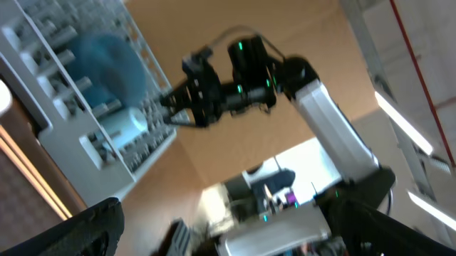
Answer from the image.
> Moving forward 0.4 m along where it's aimed, does the hand stay short of the dishwasher rack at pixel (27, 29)?
A. No
B. Yes
A. No
> in the cam frame, jaws up or down toward the dishwasher rack
A. down
B. up
B. up
> Does the dishwasher rack lie left or right of the jaws?
A. left
B. right
A. left
